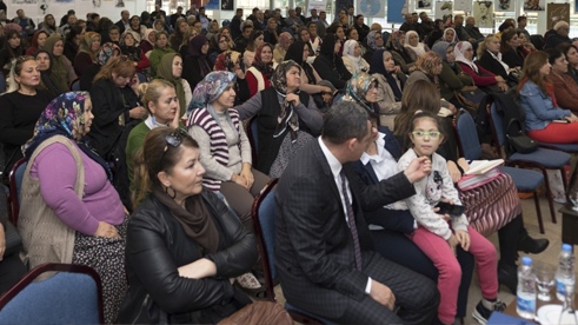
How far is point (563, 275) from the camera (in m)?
2.60
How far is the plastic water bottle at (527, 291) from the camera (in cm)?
251.0
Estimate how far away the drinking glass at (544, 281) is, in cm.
266.6
